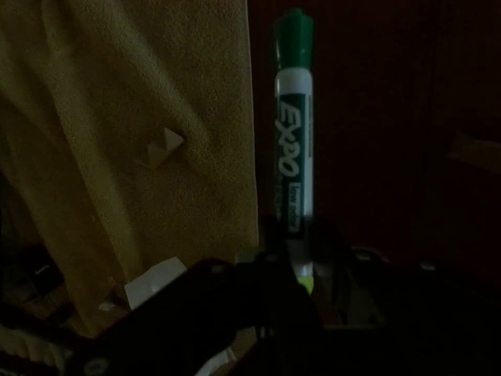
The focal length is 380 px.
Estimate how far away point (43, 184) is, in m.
0.52
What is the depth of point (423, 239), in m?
0.38
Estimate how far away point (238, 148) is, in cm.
40.9
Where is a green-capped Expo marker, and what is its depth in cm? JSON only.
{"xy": [292, 107], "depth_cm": 16.8}
